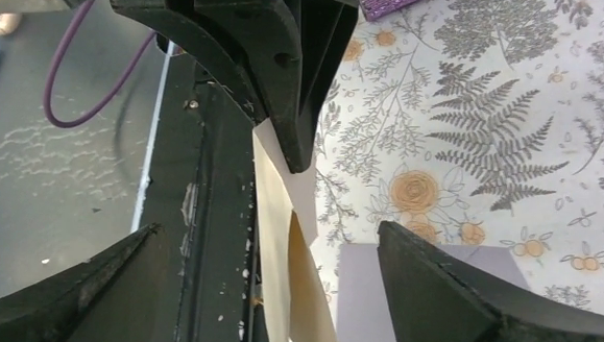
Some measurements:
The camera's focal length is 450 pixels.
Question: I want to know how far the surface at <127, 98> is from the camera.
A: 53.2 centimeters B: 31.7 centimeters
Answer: A

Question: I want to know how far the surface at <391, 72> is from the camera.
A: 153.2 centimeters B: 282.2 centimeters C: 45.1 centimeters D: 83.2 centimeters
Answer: C

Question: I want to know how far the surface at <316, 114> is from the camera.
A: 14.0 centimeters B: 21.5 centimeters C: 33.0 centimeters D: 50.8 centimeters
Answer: B

